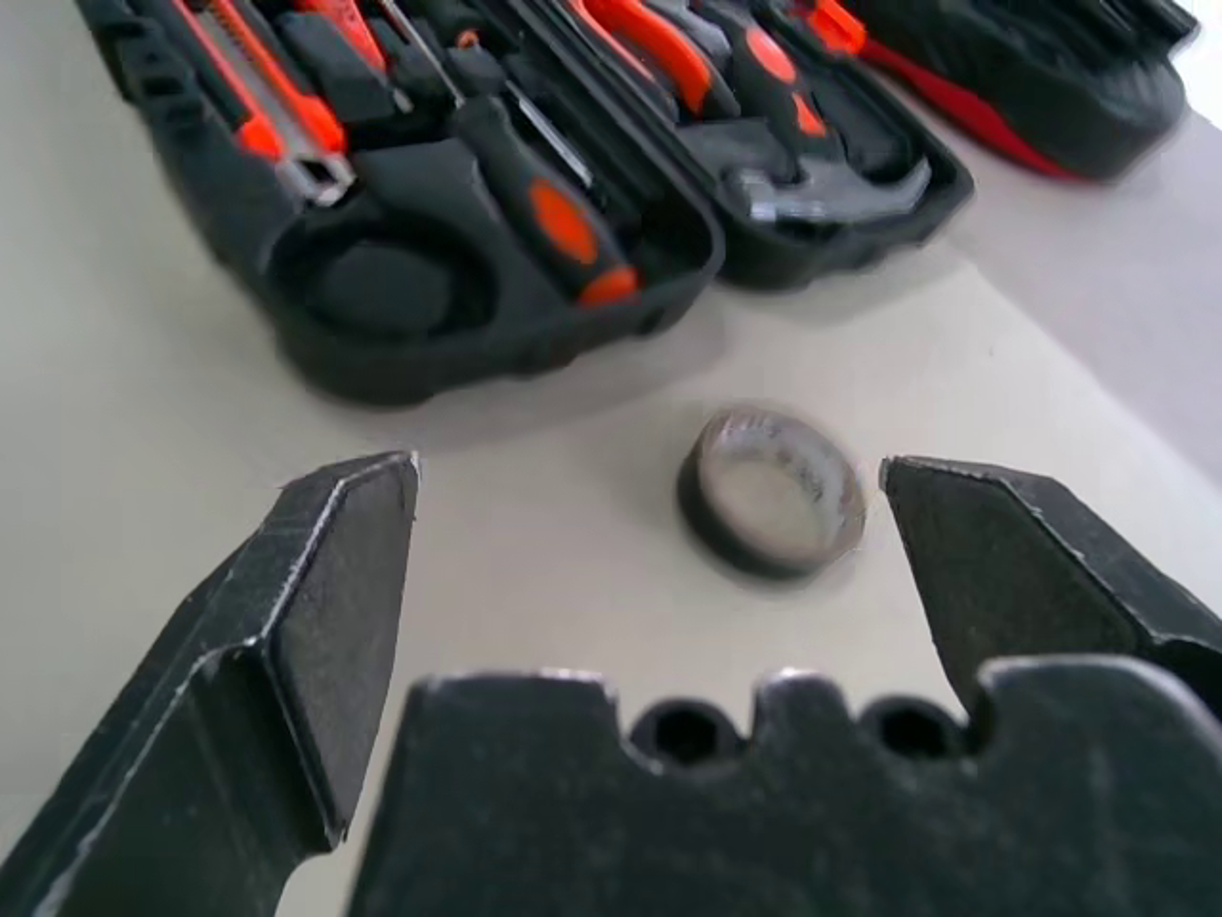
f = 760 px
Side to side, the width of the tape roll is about five centimetres.
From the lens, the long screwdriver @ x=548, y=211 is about twenty-two centimetres away.
